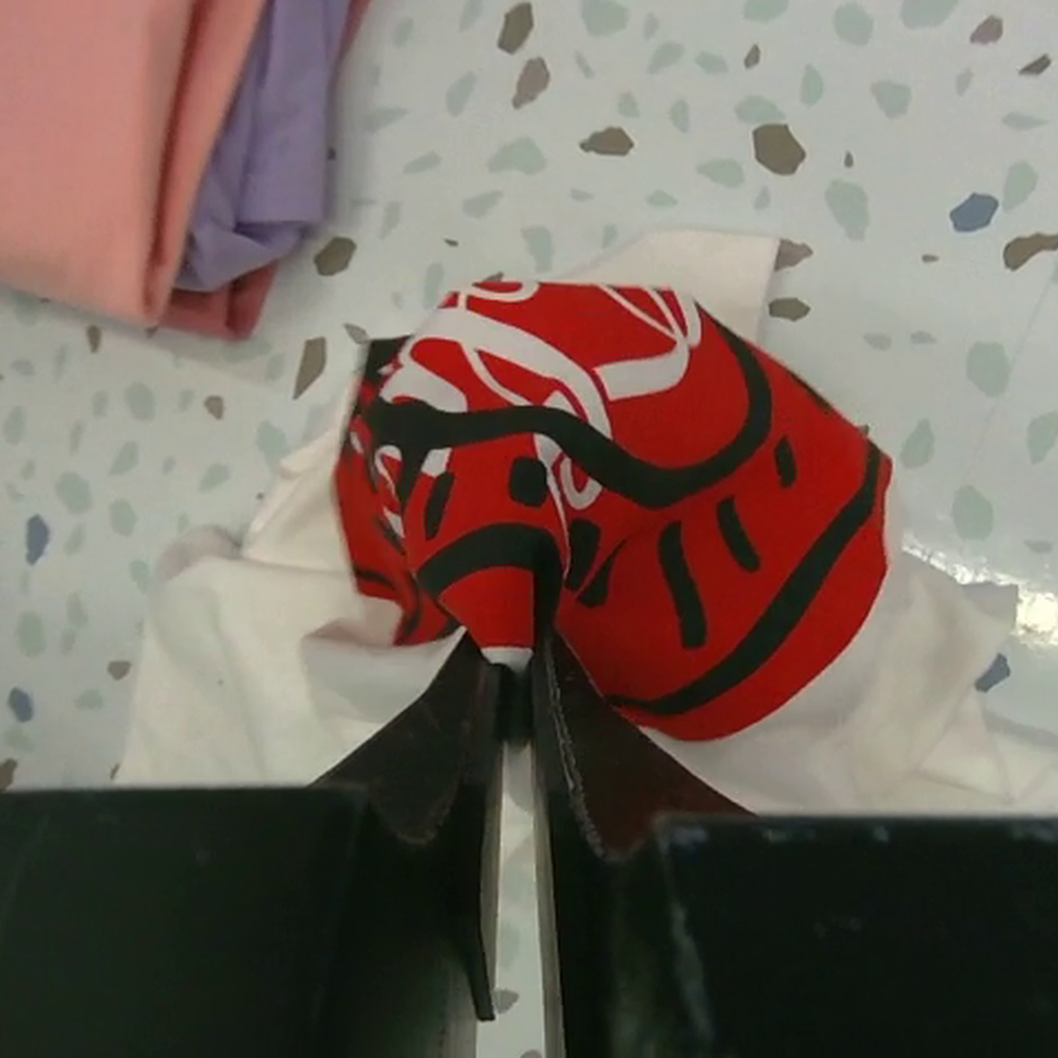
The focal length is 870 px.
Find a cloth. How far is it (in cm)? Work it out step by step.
Pixel: (258, 199)
Opposite edges: (219, 134), (326, 158)
Apparent size = sqrt((326 - 219)^2 + (158 - 134)^2) = 110 px
Physical size ≈ 4.0 cm
Depth = focal length * physical size / apparent size = 870 * 4.0 / 110 = 31.6 cm
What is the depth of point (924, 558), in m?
0.297
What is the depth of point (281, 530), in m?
0.328
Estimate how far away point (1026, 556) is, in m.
0.291
